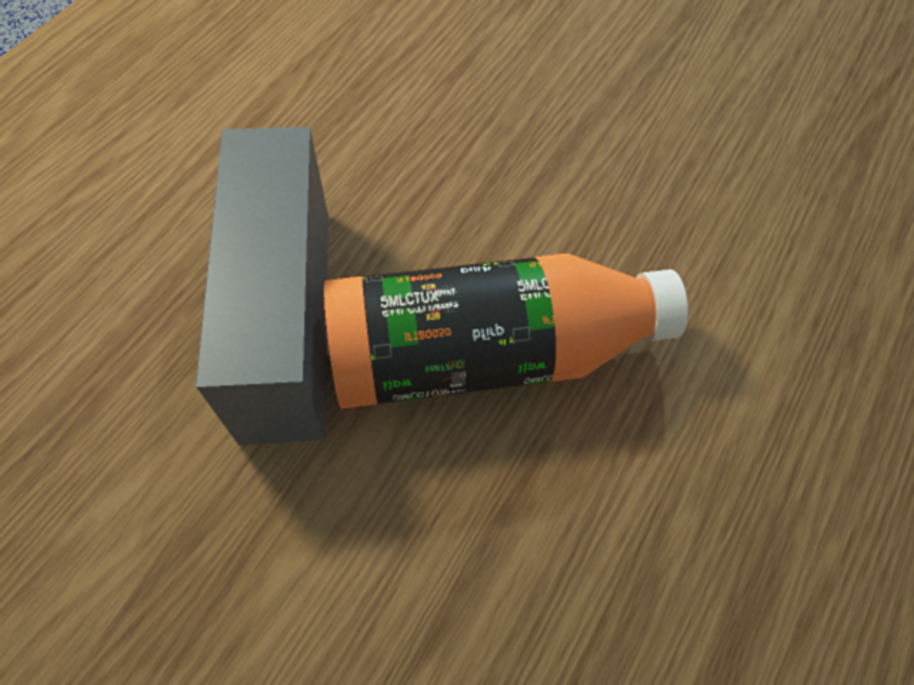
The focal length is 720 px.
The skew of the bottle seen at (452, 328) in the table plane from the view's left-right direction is 9°.
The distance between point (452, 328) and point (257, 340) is 7.3 centimeters.
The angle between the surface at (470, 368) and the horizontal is 65°.
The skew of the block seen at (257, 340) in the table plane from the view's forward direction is 7°.
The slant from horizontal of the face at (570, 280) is 5°.
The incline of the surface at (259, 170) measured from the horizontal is 0°.
